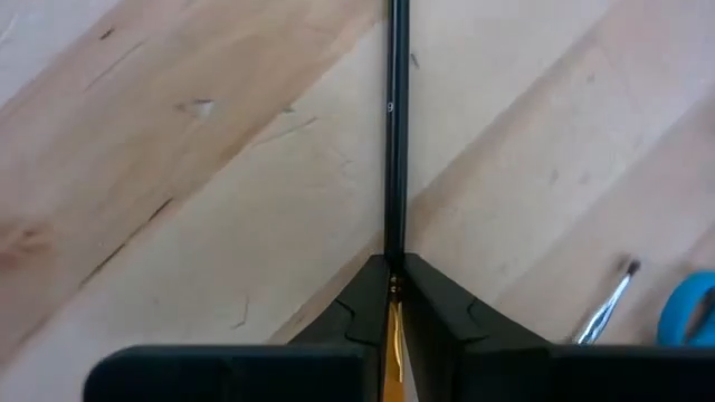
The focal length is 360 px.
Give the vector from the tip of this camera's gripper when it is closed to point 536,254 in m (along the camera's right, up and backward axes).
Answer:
(0.044, 0.004, 0.000)

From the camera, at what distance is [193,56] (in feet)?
0.28

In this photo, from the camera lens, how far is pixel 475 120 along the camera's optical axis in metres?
0.10

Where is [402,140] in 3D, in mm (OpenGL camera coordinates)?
(11, 17, -96)

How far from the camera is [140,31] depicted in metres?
0.08

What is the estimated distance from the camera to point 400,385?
0.355ft

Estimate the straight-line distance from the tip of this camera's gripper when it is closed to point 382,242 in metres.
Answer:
0.01

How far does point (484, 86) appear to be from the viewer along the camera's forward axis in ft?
0.32

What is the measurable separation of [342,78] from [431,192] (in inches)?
1.52

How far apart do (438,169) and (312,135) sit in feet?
0.12

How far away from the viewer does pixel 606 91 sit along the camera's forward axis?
0.341 feet

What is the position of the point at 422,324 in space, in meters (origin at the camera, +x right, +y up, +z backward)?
(0.014, -0.026, -0.078)

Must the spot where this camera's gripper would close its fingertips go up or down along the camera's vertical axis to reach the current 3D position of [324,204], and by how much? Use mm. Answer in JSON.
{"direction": "up", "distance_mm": 19}

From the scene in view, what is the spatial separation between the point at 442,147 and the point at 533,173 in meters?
0.03

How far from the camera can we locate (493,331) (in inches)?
2.45

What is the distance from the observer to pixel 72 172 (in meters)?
0.09

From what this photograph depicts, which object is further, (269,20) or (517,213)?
(517,213)

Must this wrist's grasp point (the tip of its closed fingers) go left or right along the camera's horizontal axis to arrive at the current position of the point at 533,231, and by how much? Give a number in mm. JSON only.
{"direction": "right", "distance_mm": 42}

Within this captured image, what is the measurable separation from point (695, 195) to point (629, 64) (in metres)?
0.05

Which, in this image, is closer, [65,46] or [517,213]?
[65,46]

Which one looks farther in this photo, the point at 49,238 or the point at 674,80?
the point at 674,80

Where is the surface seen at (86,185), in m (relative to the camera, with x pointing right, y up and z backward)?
(-0.066, 0.005, -0.086)

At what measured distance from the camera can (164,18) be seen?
0.08m

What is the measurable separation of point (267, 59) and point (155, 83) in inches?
1.05

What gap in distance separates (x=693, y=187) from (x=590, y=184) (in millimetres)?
38
